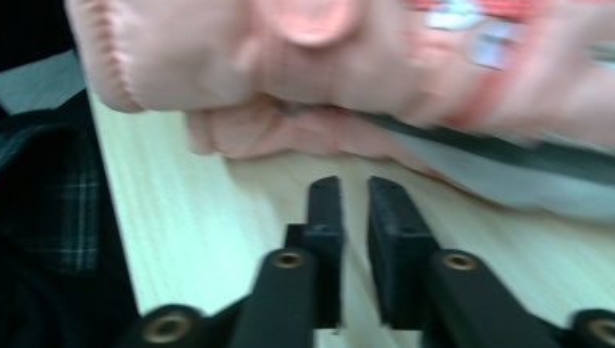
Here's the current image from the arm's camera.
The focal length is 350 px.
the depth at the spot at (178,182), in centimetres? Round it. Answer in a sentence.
Measured from the camera, the spot at (178,182) is 16cm away.
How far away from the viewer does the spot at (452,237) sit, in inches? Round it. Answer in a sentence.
In this image, the depth of the spot at (452,237) is roughly 5in.
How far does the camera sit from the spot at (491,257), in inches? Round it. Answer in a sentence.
The camera is separated from the spot at (491,257) by 5in.
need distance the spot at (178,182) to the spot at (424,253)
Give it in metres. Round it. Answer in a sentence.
The direct distance between the spot at (178,182) and the spot at (424,253) works out to 0.13m.
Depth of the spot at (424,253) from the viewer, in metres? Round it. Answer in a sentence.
Along the camera's viewing axis, the spot at (424,253) is 0.07m out.
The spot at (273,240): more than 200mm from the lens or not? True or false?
false
